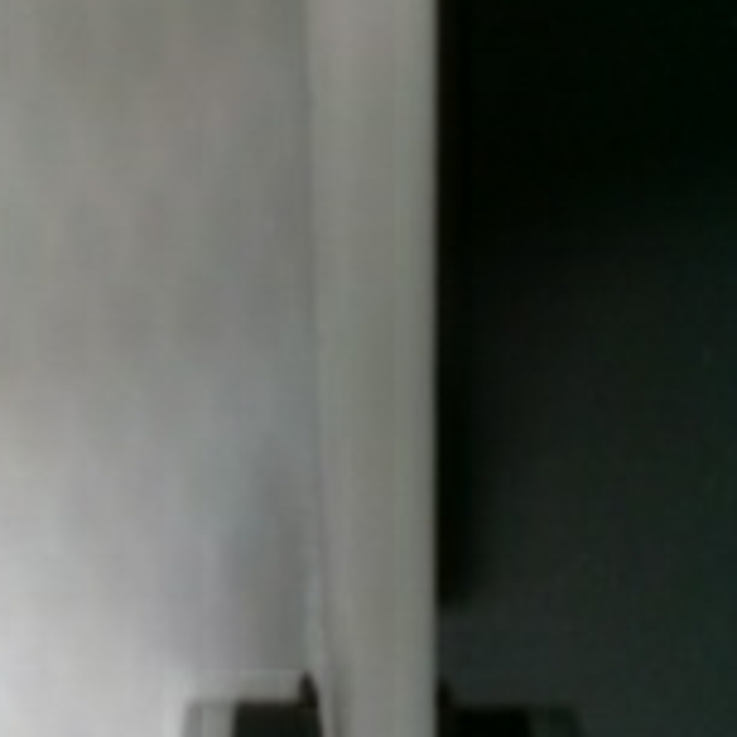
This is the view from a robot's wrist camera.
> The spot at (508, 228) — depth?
8.8 cm
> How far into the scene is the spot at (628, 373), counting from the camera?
9.4 cm
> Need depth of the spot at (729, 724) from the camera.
10.9 cm
